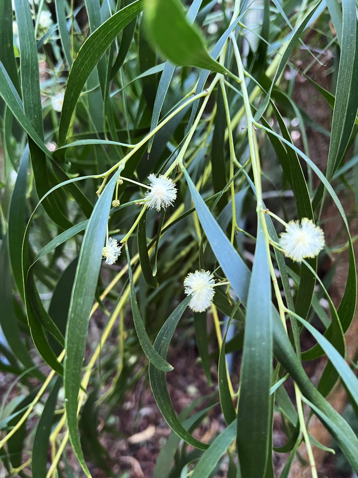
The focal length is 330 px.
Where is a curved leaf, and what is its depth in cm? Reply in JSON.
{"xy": [162, 383], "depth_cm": 9.9}
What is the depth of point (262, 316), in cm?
6.4
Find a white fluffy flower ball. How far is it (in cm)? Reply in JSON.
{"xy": [302, 240], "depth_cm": 7.8}
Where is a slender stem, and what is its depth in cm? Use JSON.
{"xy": [258, 179], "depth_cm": 8.2}
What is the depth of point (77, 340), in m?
0.067
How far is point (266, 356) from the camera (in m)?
0.063
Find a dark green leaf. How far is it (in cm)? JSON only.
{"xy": [18, 223], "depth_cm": 12.5}
